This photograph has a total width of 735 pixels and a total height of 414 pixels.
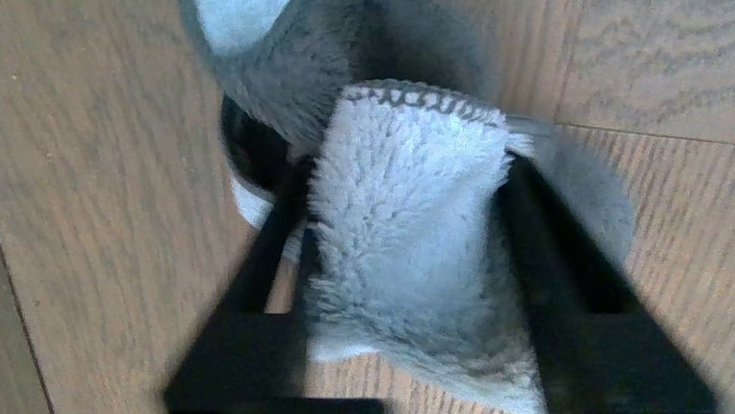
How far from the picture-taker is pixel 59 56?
0.17 m

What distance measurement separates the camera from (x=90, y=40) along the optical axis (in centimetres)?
16.7

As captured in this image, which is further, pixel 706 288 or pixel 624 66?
pixel 706 288

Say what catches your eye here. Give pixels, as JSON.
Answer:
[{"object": "fluffy grey cloth", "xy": [408, 229]}]

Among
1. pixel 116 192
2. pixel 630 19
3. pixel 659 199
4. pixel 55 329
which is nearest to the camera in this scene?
pixel 630 19

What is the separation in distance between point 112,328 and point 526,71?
0.22 m

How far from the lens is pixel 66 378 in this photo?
0.843 ft

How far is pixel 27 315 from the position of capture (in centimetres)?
23.7

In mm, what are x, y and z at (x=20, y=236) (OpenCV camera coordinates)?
(-152, 13, 214)

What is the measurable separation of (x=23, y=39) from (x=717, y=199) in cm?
24.9

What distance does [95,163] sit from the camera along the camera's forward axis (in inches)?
7.54

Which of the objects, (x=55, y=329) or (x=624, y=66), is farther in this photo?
(x=55, y=329)

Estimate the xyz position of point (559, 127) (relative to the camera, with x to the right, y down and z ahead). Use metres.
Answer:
(0.065, -0.027, 0.164)

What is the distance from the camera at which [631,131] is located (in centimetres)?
16.0

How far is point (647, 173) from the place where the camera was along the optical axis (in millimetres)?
167

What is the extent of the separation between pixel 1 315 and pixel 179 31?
0.18 meters

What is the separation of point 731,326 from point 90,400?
306mm

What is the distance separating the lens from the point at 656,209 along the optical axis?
0.564 ft
